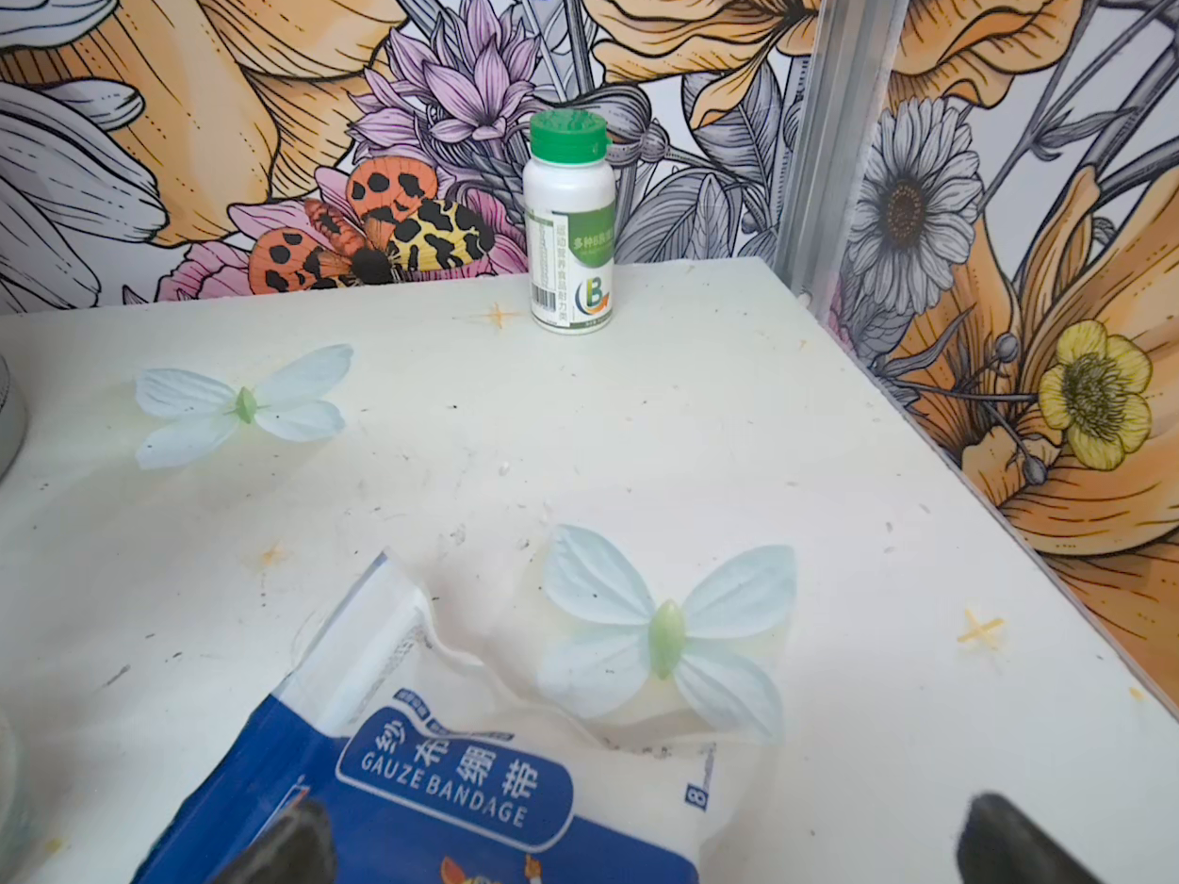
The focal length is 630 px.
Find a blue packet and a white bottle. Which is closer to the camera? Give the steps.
Blue packet: at (522, 841), depth ~ 14.8 cm
White bottle: at (565, 172), depth ~ 33.0 cm
Compare the depths: 14.8 < 33.0
Closer: blue packet
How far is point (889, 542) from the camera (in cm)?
27.0
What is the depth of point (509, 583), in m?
0.246
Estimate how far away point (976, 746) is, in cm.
20.8
